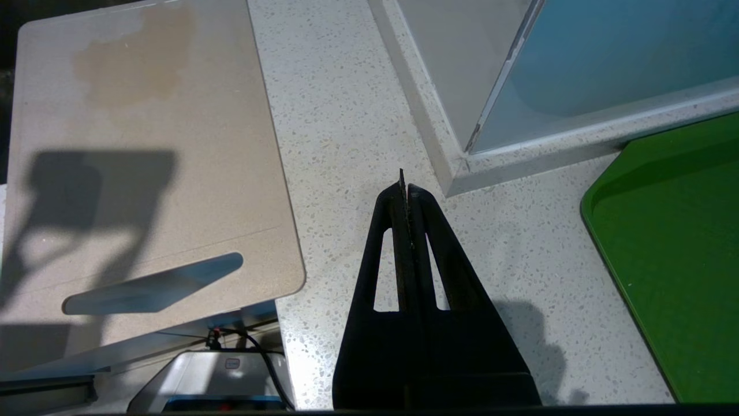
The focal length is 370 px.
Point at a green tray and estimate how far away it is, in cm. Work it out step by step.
Pixel: (660, 201)
Opposite edges: (660, 133), (660, 366)
Size in the image = 366 - 133 = 233 px
True size ≈ 20.7 cm
Depth = focal length × true size / size in the image = 370 × 20.7 / 233 = 32.9 cm
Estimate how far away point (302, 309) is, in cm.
29.4
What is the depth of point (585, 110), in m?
0.299
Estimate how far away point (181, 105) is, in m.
0.343
